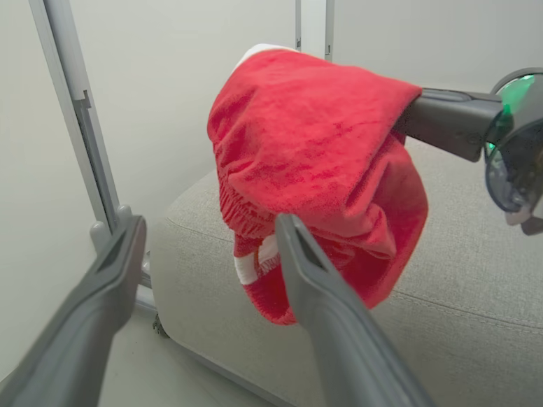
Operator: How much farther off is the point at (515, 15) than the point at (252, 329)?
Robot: 64.8 cm
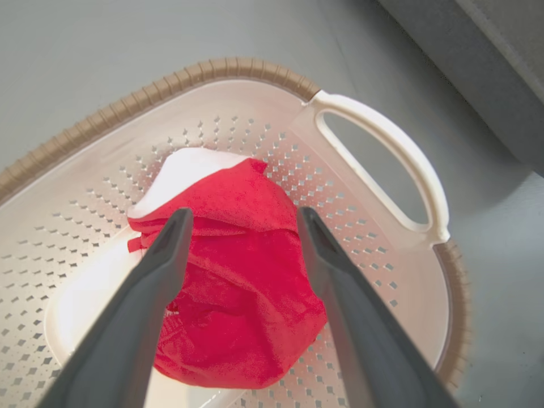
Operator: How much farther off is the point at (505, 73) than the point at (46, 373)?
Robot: 7.4 cm
